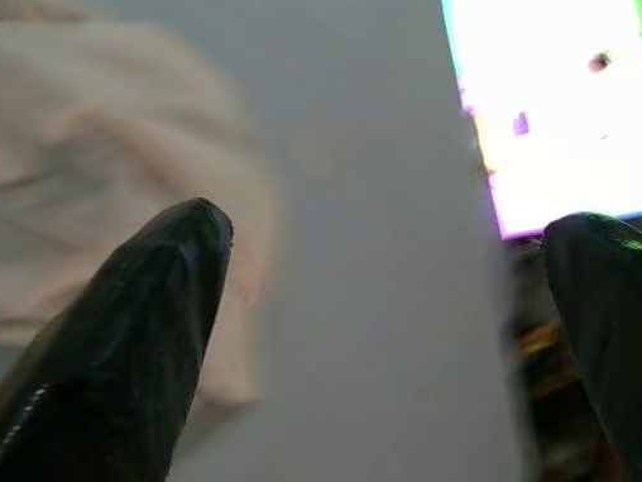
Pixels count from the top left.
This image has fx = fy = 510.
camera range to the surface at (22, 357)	0.064 m
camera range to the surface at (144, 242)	0.079 m
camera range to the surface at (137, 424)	0.069 m
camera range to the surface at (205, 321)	0.091 m
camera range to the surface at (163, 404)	0.076 m
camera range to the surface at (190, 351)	0.085 m
